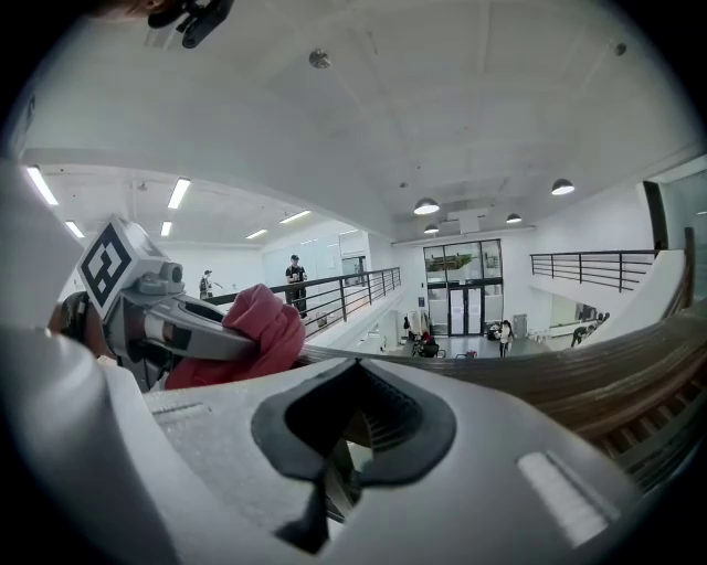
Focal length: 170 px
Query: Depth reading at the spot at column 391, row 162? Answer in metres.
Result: ~3.45 meters
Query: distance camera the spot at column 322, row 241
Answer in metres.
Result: ~5.48 meters
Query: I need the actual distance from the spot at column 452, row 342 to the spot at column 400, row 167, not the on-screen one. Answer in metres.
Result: ~6.95 meters
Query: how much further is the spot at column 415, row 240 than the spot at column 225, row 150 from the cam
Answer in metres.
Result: ~5.65 meters
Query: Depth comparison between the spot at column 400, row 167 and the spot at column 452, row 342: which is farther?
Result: the spot at column 452, row 342
